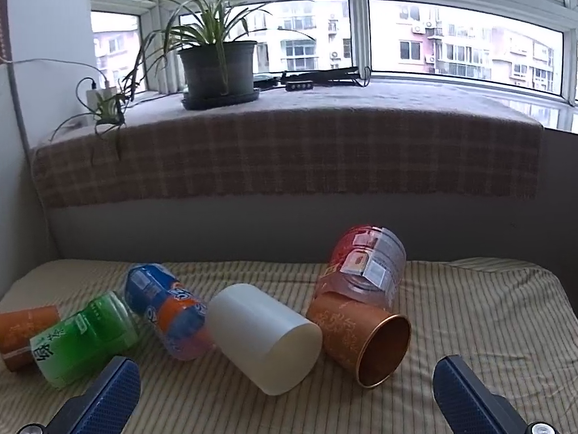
Prompt: To guard the white cup at [273, 344] against a sideways collision with the copper cup at [368, 339], on which side of the white cup at [273, 344] should a bumper go, left or right?
Response: right

Prompt: Sweeping across the image from its left edge, which of the copper cup at [368, 339] or the white cup at [273, 344] would the gripper draw level with first?
Response: the white cup

